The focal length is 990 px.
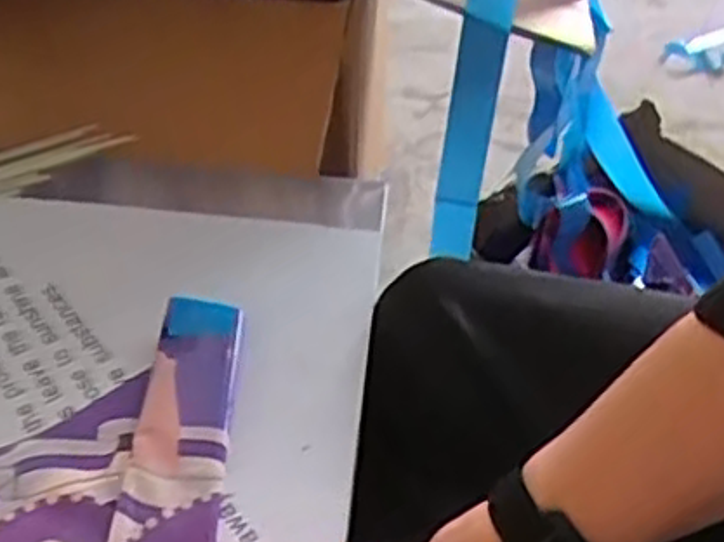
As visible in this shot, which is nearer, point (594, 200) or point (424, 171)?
point (594, 200)

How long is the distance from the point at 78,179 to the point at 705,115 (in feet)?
3.405

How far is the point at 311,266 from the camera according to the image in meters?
0.631

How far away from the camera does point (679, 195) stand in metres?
1.252

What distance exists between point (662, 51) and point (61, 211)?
118.3 centimetres

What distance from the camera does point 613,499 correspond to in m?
0.419

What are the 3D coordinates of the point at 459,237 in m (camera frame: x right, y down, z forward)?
(0.087, -0.031, 0.912)

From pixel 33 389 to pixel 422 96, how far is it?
3.260 feet

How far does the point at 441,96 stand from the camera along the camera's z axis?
1.462m

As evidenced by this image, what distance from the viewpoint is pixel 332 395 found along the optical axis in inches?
22.49

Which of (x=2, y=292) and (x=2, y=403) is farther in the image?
(x=2, y=292)

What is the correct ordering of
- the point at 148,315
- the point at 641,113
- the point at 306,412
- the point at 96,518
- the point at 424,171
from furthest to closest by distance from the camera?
the point at 424,171 > the point at 641,113 > the point at 148,315 > the point at 306,412 > the point at 96,518

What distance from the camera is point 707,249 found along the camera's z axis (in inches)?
48.07

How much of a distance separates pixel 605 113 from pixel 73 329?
74.8 centimetres

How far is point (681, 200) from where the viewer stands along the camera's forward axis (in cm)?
125.5

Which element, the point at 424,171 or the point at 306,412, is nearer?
the point at 306,412

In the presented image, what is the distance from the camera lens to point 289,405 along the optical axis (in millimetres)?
559

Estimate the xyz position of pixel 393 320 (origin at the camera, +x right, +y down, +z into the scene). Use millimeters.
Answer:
(19, 31, 612)

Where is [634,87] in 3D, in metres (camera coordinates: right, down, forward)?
(0.416, -0.281, 1.565)

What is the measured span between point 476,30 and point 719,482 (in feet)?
1.562

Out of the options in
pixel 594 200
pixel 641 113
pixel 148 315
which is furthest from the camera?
pixel 641 113

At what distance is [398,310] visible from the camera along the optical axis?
2.021 ft
